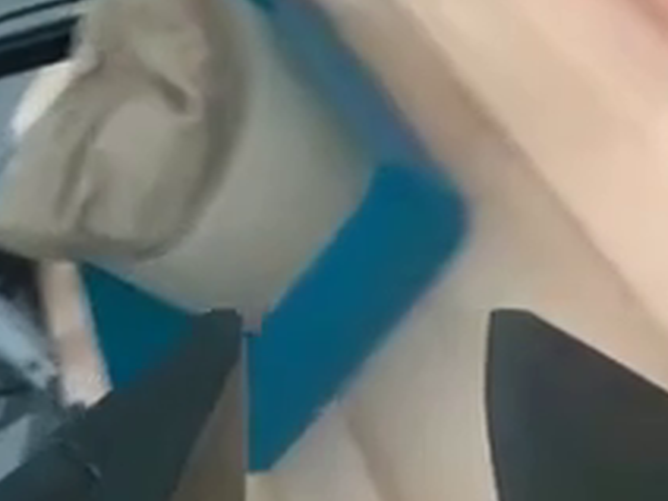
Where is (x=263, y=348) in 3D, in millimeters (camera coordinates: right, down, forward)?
(-30, 39, 422)

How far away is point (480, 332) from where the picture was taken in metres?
0.420

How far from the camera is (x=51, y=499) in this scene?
65mm

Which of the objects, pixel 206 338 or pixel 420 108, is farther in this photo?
pixel 420 108

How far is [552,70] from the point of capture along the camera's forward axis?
43.0cm

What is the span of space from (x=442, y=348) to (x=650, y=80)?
0.136 metres

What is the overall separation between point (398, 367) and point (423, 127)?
0.370 ft

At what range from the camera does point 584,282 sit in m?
0.389

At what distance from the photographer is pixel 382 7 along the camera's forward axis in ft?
1.736

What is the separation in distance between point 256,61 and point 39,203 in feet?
0.409

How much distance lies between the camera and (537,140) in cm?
42.5

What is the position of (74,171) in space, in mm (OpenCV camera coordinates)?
(-120, -36, 462)

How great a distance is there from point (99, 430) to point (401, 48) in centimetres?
44.9

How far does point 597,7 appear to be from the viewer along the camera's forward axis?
42.0 centimetres

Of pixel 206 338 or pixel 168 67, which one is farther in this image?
pixel 168 67

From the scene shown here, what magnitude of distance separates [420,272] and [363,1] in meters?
0.180

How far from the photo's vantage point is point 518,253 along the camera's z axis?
41.6cm

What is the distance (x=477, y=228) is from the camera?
0.435 meters

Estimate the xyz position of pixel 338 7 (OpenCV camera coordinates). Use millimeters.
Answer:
(2, -135, 558)

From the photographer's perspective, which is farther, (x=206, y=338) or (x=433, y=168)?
(x=433, y=168)
